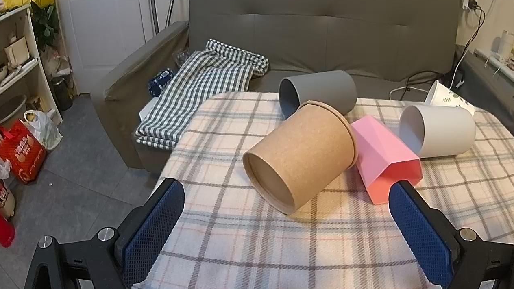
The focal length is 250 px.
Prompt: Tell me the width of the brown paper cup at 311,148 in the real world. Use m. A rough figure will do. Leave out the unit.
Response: 0.07

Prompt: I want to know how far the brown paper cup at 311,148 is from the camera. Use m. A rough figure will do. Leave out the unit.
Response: 0.22

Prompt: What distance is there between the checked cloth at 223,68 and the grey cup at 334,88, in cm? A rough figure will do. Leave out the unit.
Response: 61

